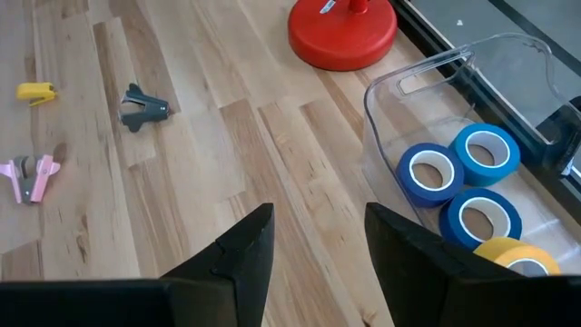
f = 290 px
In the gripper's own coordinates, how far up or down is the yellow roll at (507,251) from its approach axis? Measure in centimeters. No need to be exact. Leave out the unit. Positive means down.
9
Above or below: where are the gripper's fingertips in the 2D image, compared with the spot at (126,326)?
above
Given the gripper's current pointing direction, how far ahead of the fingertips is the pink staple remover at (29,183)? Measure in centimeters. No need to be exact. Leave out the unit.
20
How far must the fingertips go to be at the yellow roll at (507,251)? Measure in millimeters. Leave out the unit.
197
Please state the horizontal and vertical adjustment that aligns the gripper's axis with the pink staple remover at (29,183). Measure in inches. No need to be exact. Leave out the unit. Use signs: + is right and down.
(-12, 3)
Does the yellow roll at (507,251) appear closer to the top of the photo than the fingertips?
no
